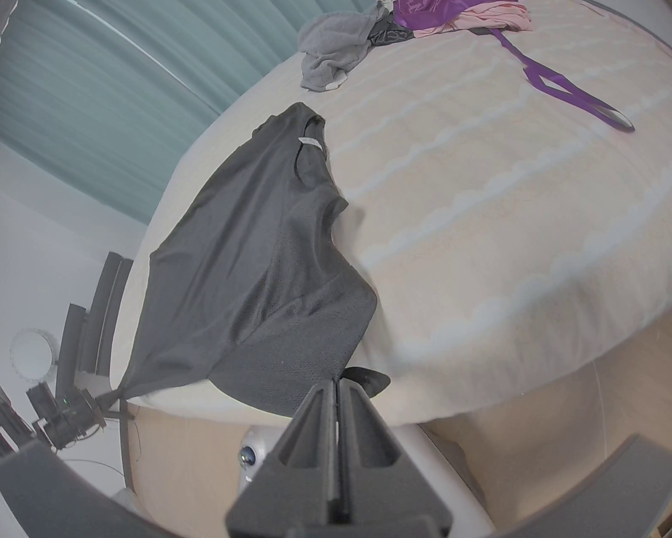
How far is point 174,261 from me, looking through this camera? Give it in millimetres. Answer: 393 millimetres
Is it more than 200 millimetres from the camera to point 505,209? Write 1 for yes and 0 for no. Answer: 0
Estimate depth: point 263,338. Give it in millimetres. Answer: 179 millimetres
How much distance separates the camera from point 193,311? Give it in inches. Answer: 10.7 inches
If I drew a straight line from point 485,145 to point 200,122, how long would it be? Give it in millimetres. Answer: 1917 millimetres
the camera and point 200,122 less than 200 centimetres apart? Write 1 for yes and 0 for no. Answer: 1
